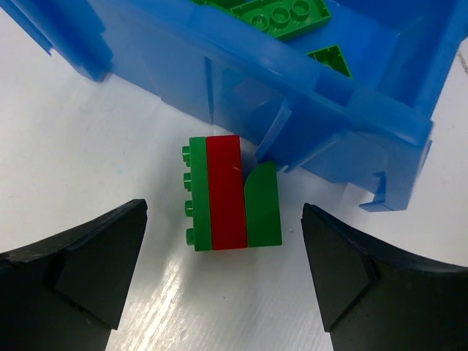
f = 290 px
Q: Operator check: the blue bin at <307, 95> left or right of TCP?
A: right
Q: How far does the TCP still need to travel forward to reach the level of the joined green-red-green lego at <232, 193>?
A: approximately 1.3 cm
